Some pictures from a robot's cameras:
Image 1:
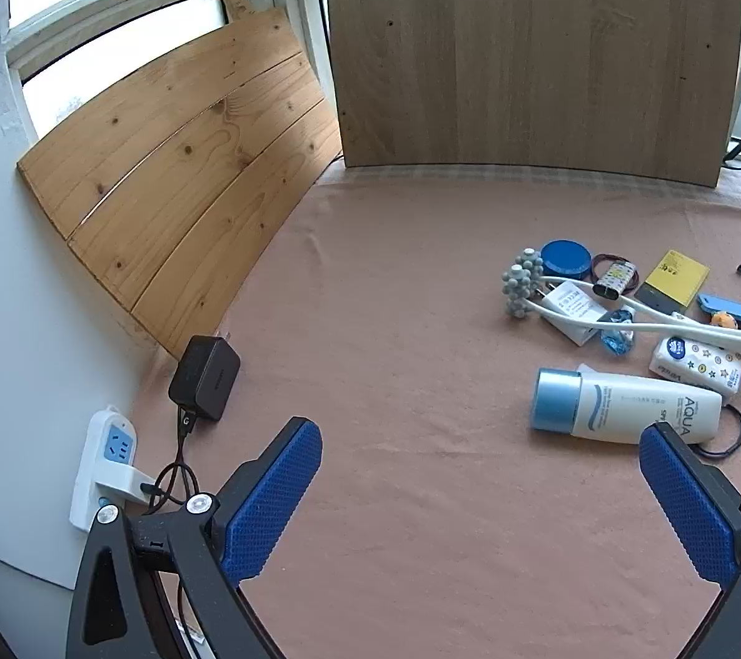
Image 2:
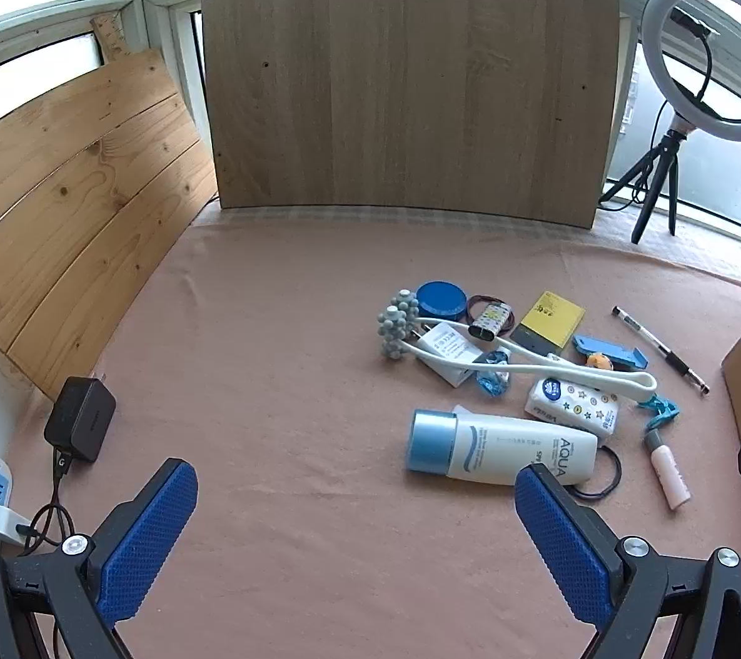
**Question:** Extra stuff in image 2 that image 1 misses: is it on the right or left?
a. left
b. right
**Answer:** b

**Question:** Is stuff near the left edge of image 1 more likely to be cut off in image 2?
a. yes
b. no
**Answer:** a

